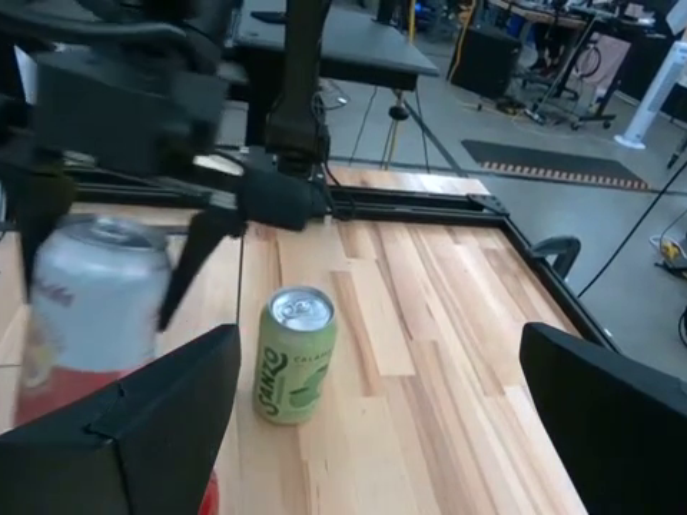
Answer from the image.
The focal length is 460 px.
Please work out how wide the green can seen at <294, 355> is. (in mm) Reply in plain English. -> The width of the green can seen at <294, 355> is 62 millimeters.
